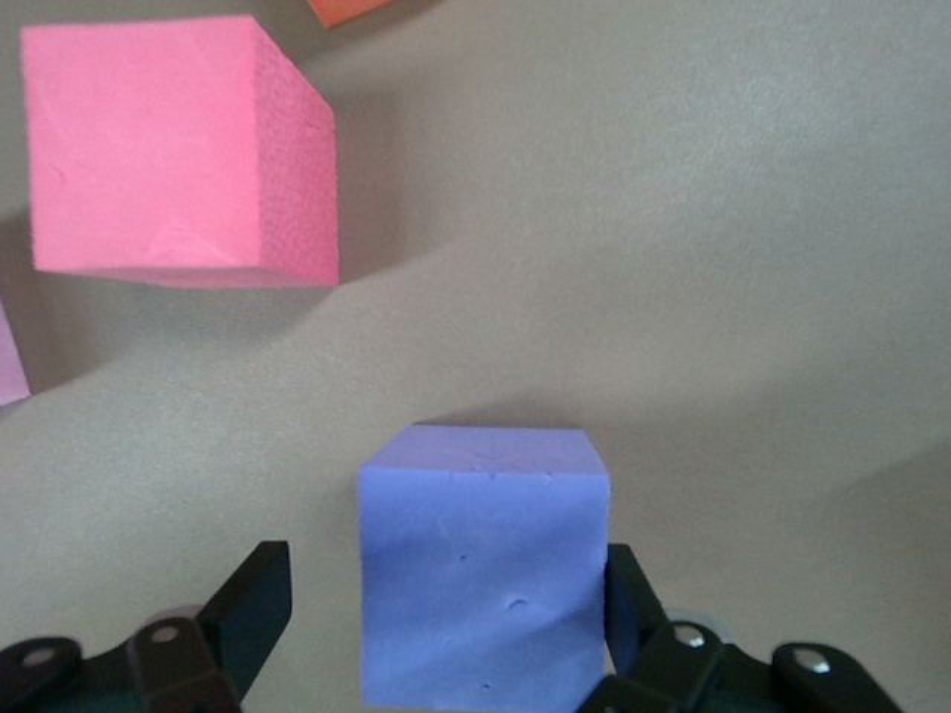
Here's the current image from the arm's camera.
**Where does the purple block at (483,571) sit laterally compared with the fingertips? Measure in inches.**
0.4 in to the right.

